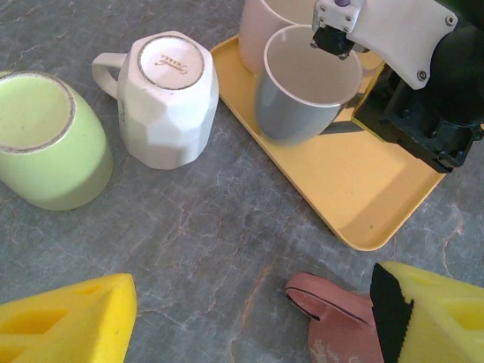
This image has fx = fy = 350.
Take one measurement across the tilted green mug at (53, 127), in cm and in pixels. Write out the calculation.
Physical size ≈ 7.5 cm
Edge pixels: (2, 179), (83, 99)
Size in the image = sqrt((83 - 2)^2 + (179 - 99)^2) = 114 px
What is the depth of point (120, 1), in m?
0.38
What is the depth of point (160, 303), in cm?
28.5
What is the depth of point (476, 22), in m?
0.13
